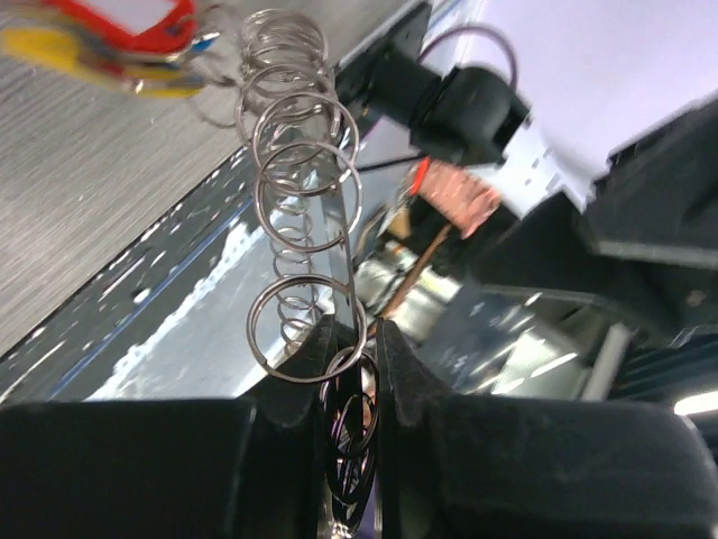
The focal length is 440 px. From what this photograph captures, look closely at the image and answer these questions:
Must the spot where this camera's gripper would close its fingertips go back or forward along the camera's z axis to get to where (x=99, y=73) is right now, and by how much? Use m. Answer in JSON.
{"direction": "forward", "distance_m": 0.047}

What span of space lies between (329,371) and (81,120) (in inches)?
7.39

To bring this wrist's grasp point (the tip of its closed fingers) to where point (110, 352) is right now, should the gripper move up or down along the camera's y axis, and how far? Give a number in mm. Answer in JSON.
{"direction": "down", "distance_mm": 44}

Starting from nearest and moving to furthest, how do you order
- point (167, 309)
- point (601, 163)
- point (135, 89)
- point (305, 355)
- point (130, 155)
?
point (305, 355)
point (135, 89)
point (130, 155)
point (167, 309)
point (601, 163)

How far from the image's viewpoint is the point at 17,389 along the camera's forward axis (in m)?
0.268

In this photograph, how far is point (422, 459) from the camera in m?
0.035

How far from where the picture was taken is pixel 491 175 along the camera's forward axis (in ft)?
1.361

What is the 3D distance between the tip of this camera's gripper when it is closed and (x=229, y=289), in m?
0.333

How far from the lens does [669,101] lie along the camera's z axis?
599 mm

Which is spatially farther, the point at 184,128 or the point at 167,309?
the point at 167,309

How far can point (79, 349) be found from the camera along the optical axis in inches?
11.74

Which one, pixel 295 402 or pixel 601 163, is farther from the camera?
pixel 601 163

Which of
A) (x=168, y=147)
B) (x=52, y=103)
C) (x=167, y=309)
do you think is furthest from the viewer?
(x=167, y=309)

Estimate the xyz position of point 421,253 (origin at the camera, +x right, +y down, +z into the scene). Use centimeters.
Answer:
(48.3, -14.2, 343.9)

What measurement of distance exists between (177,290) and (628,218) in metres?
0.328

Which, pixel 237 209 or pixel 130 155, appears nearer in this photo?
pixel 130 155

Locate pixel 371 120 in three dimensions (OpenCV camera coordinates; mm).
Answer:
(15, -181, 527)

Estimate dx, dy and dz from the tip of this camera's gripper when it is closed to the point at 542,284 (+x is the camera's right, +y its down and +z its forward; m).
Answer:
(0.093, -0.010, 0.069)

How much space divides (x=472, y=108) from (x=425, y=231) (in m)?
3.466

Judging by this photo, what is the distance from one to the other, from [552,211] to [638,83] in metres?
0.528

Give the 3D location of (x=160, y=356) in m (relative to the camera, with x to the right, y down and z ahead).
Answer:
(-0.183, 0.079, 0.405)

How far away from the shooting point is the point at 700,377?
2489mm

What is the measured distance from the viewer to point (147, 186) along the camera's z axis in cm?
26.7

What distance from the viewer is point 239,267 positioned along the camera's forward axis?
1.460 feet

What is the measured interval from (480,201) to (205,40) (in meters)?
0.829

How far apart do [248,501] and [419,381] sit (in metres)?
0.059

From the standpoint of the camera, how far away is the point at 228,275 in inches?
17.09
